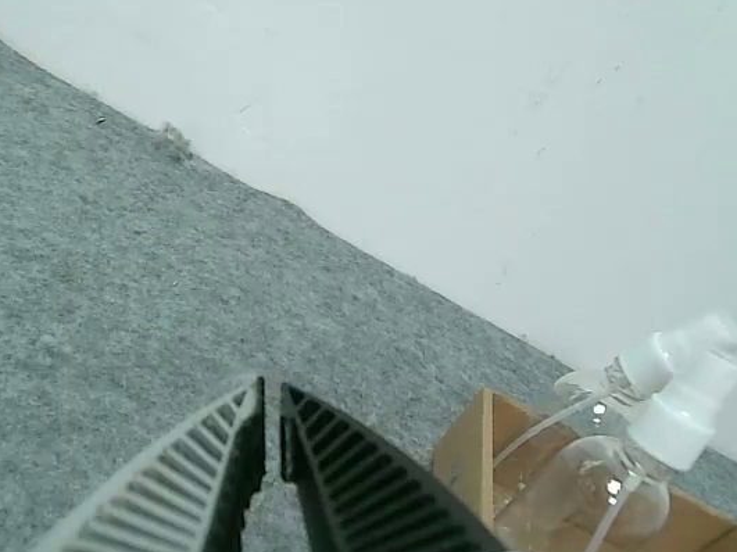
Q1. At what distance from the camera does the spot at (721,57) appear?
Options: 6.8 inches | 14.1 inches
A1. 14.1 inches

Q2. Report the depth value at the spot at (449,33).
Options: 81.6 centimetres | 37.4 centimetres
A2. 37.4 centimetres

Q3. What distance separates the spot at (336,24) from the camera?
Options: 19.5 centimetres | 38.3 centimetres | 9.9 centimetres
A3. 38.3 centimetres

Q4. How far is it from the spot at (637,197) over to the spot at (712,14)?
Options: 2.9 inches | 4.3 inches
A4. 4.3 inches

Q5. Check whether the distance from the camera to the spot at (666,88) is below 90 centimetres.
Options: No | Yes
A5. Yes

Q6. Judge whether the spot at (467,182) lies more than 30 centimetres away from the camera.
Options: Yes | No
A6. Yes

